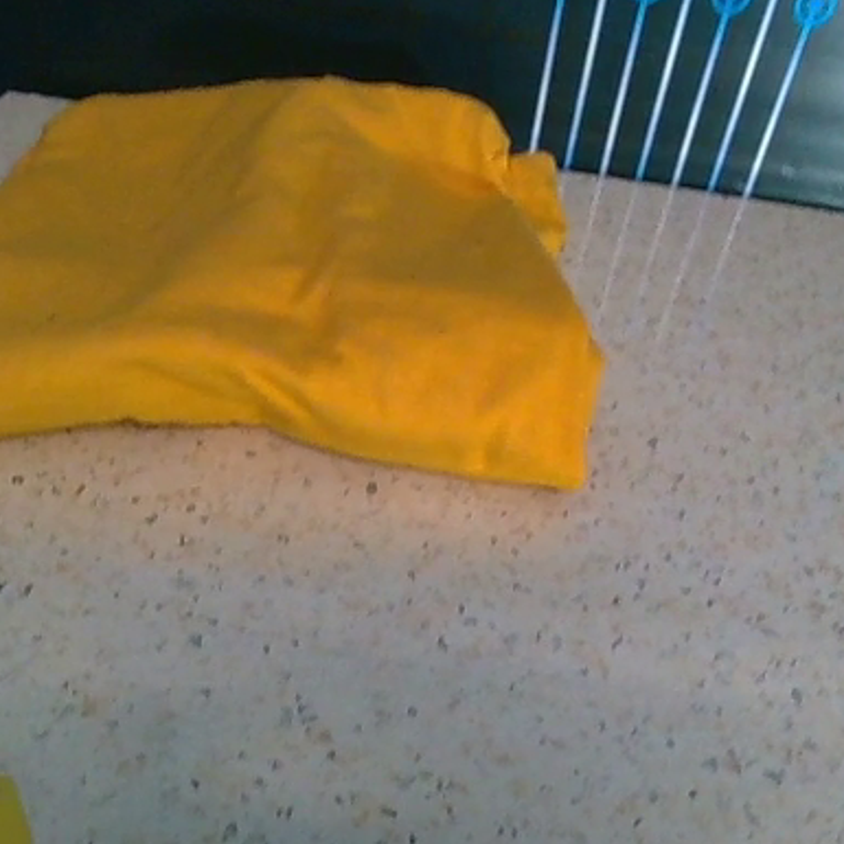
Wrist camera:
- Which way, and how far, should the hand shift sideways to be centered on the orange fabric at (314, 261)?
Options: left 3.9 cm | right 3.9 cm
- left 3.9 cm
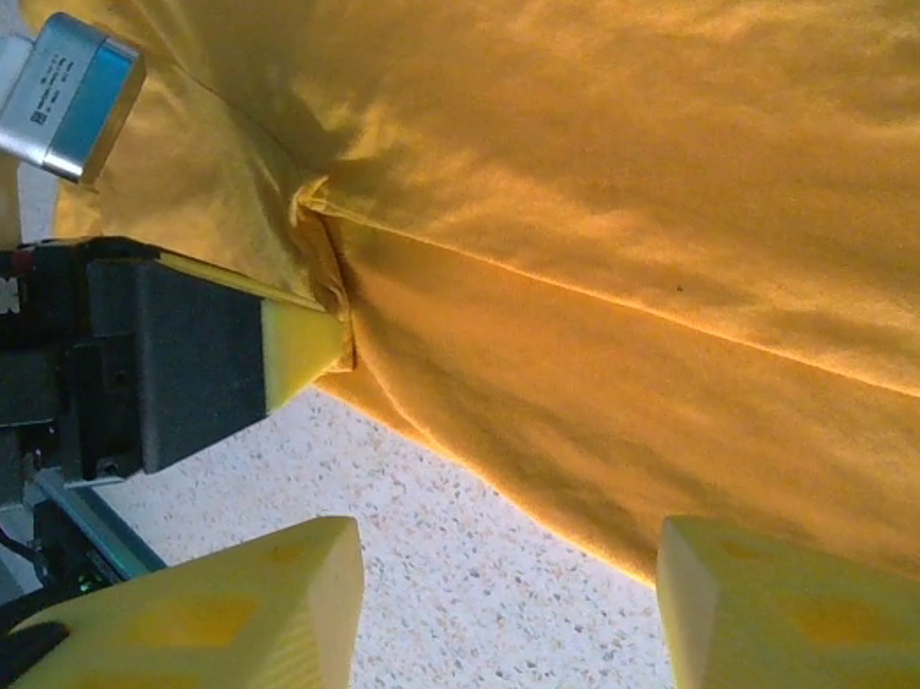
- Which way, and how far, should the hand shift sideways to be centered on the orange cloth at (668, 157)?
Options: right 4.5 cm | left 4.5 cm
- right 4.5 cm
